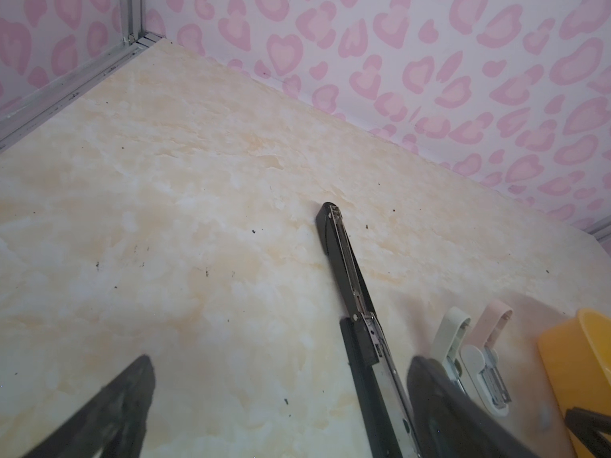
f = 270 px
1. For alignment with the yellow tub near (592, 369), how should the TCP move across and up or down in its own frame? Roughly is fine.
14 inches to the right and 7 inches down
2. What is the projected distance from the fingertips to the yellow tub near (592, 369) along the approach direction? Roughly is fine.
5 inches
